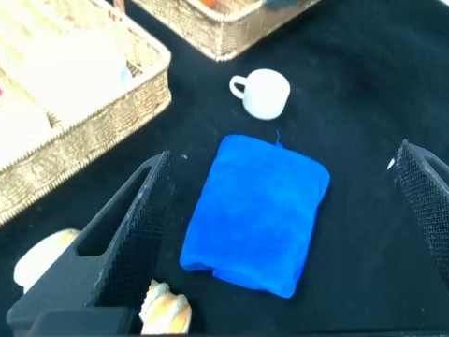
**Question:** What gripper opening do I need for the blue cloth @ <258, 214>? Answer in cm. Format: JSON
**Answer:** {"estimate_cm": 11.4}

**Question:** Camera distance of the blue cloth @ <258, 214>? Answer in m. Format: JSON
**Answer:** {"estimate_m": 0.289}

